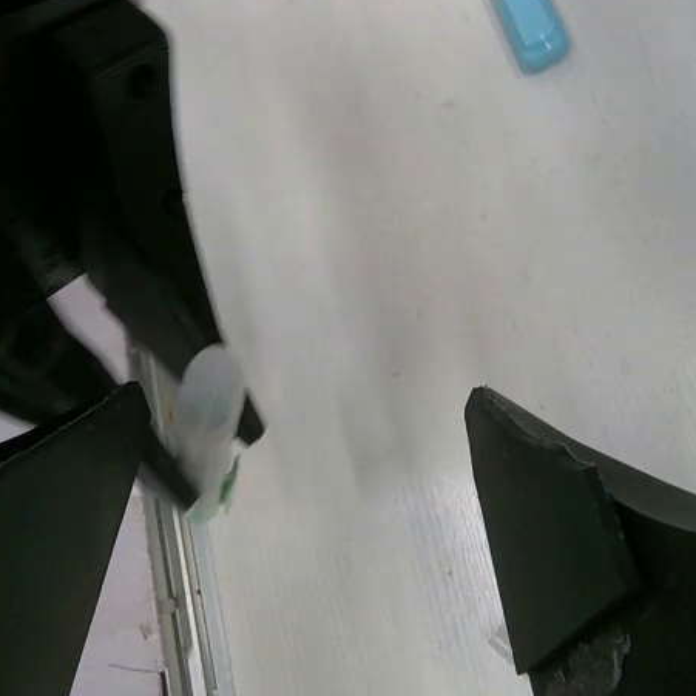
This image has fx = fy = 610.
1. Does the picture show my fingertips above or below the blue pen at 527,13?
below
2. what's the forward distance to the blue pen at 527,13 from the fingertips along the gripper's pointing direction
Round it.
22 centimetres
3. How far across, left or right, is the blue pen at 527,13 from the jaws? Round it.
right: 10 centimetres
